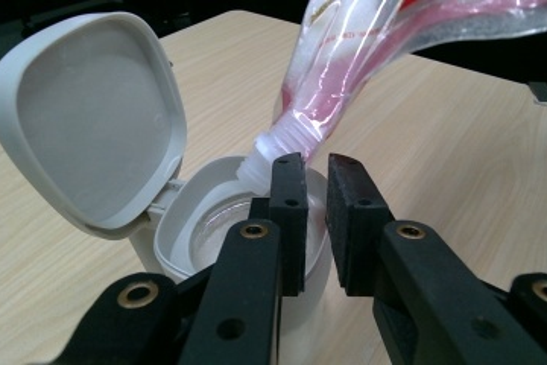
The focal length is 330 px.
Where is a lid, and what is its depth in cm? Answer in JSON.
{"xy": [85, 110], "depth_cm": 12.1}
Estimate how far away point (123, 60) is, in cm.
13.6
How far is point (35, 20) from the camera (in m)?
1.14
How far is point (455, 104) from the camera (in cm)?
39.0
